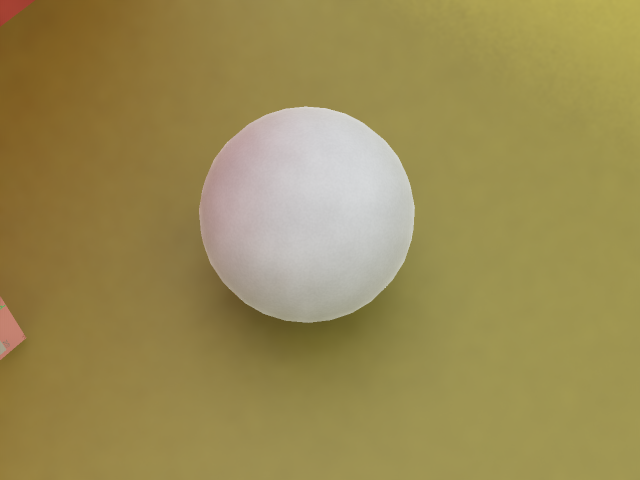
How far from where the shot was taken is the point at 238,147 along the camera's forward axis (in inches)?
12.82

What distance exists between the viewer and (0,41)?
41.6 centimetres

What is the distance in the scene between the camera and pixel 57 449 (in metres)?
0.344

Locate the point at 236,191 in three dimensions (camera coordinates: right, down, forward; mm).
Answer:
(-24, -14, 318)

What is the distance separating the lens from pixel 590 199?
387mm

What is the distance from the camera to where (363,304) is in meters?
0.338

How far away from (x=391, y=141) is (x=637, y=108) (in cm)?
9.4

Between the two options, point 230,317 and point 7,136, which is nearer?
point 230,317

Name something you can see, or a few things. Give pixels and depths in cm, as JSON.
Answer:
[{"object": "ball", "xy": [306, 214], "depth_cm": 31.0}]

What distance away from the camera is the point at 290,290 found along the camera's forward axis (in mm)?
320

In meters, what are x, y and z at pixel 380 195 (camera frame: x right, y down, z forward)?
(0.018, -0.013, 0.319)

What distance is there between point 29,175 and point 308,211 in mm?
129

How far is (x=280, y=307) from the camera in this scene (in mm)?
327

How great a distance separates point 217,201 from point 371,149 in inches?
1.91

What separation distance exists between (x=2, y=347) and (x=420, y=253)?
0.143 metres

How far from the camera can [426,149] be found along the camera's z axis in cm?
39.6

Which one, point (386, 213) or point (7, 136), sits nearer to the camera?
point (386, 213)
